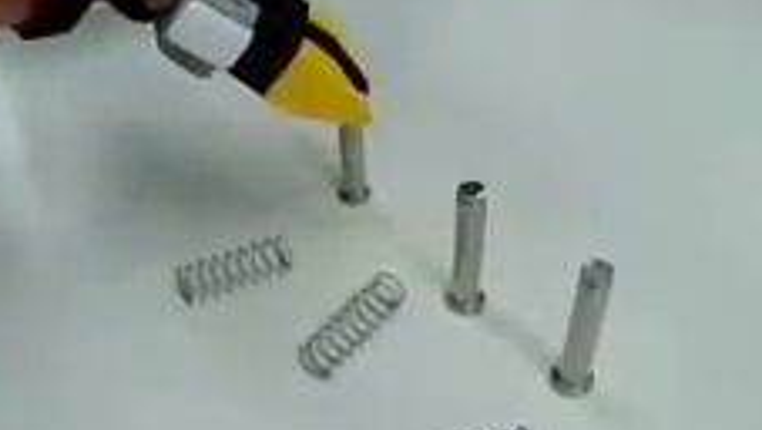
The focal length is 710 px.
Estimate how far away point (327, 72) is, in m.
0.301
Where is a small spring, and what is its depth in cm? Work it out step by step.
Pixel: (223, 273)
Edges: (180, 288), (291, 250)
Size in the image = sqrt((291 - 180)^2 + (288 - 250)^2) = 117 px
True size: about 5.5 cm
Distance = focal length * true size / size in the image = 710 * 5.5 / 117 = 33.4 cm
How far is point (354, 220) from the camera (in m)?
0.351
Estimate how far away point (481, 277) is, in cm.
31.4
